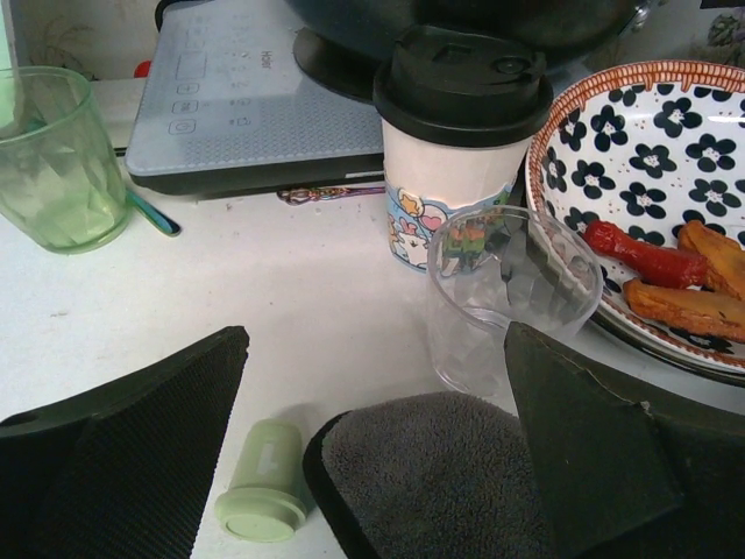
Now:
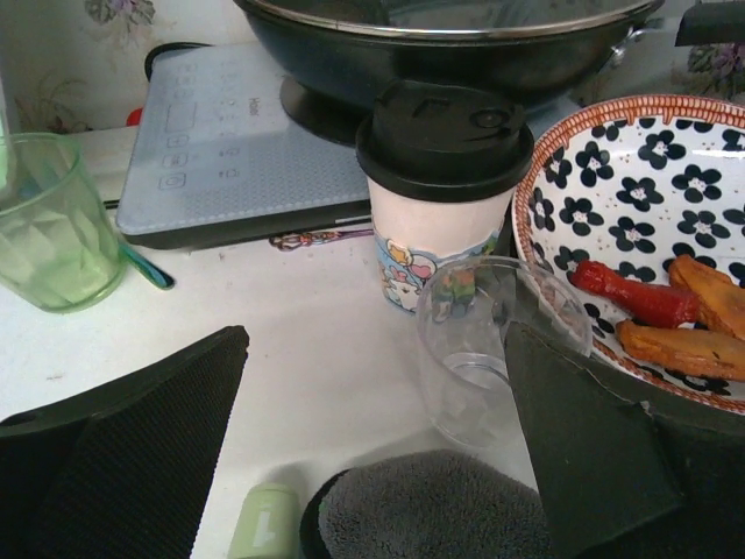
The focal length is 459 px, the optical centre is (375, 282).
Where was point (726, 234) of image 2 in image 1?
[737, 204]
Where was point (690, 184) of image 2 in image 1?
[704, 154]
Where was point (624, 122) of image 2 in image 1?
[642, 87]
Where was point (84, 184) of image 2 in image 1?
[94, 121]
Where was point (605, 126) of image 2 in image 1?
[623, 90]
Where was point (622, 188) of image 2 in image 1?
[635, 154]
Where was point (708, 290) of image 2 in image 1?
[716, 254]
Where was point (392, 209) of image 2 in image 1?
[407, 154]
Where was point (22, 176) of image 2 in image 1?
[30, 113]
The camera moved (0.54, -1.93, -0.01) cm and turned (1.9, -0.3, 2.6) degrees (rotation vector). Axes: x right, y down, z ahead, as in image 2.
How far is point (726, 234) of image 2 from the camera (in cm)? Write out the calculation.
Match in image 1: (737, 204)
Lens distortion: small
Without the rotation = (737, 204) rotated by (-1.9, 0.3, -2.6) degrees = (735, 203)
Disparity in y = 203 - 234 = -31 px
Pixels from centre = 203 - 282 = -79 px
Depth = (focal length * move down - pixels from centre * move ahead) / disparity = (459 * (-1.93) - (-79) * (-0.01)) / (-31) = (-885.87 - 0.79) / (-31) = -886.66 / (-31) = 28.6 cm
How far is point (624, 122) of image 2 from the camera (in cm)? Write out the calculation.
Match in image 1: (642, 87)
Lens distortion: small
Without the rotation = (642, 87) rotated by (-1.9, 0.3, -2.6) degrees = (633, 92)
Disparity in y = 92 - 122 = -30 px
Pixels from centre = 92 - 282 = -190 px
Depth = (focal length * move down - pixels from centre * move ahead) / disparity = (459 * (-1.93) - (-190) * (-0.01)) / (-30) = (-885.87 - 1.9) / (-30) = -887.77 / (-30) = 29.6 cm
